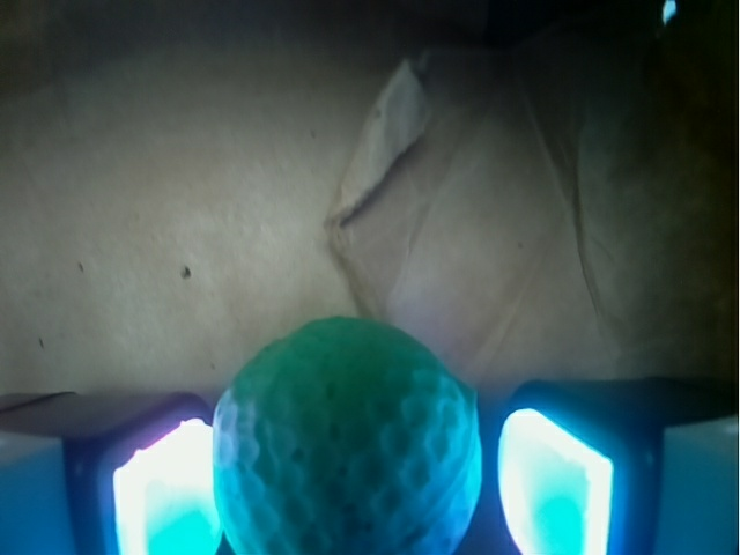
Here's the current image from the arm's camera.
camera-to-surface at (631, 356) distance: 3.4 inches
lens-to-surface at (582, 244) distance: 3.5 inches
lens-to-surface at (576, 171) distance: 3.5 inches
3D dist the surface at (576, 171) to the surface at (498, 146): 0.8 inches
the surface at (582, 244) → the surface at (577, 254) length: 0.1 inches
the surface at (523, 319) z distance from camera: 3.4 inches
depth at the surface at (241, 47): 3.2 inches
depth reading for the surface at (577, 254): 3.5 inches
